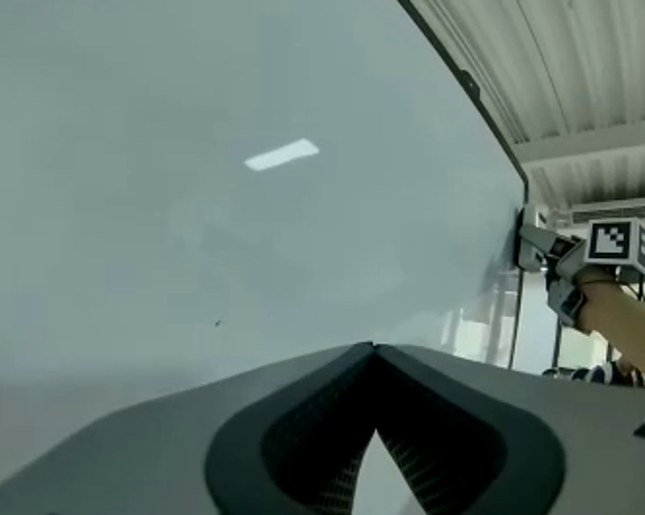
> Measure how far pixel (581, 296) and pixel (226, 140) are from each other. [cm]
43.3
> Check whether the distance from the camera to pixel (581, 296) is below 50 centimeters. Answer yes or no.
yes
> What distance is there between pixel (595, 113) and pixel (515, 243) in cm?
197.0
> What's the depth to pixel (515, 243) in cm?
46.4
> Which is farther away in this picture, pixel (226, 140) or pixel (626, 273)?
pixel (626, 273)
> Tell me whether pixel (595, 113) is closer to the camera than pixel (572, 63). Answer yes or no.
no
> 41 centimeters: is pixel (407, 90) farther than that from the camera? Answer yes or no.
no
